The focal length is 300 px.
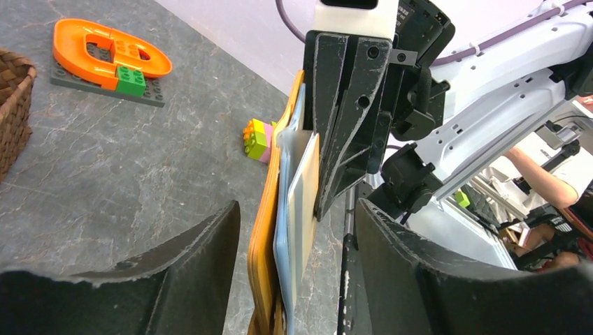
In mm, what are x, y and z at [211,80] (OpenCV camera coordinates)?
(-170, -166, 569)

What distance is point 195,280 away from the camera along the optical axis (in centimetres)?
8.0

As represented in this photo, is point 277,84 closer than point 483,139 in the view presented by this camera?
No

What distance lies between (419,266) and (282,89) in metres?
0.74

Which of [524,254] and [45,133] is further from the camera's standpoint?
[524,254]

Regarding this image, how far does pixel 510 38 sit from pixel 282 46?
491 mm

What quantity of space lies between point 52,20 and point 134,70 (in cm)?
14.7

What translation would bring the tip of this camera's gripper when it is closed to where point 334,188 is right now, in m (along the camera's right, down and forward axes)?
(0.024, -0.006, 0.051)

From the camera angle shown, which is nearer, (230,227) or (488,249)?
(230,227)

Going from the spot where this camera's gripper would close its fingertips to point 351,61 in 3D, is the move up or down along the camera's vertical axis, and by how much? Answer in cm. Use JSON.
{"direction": "up", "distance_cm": 9.2}

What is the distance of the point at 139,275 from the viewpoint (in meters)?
0.06

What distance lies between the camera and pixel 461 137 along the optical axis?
43.4 cm

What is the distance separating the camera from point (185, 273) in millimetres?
74

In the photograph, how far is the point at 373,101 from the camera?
0.21 m

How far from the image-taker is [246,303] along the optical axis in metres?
0.30

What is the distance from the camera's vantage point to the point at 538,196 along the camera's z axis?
1281 mm

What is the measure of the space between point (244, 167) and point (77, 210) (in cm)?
21.9

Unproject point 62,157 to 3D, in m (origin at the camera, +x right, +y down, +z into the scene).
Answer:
(-0.234, -0.011, 0.293)

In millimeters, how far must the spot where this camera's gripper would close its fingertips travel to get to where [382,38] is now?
133

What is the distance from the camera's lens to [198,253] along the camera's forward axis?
8.4 centimetres

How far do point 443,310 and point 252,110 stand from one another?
1.837 feet

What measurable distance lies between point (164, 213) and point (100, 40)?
28.4 cm

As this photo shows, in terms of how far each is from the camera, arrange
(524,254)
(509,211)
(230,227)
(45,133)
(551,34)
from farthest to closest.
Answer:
1. (524,254)
2. (509,211)
3. (551,34)
4. (45,133)
5. (230,227)

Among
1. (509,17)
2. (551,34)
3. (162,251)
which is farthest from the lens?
(509,17)

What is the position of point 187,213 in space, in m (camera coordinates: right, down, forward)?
(-0.126, 0.050, 0.333)

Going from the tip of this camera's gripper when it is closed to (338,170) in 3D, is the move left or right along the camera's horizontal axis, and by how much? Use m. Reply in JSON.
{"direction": "right", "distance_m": 0.026}

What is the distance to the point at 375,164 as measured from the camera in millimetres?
240
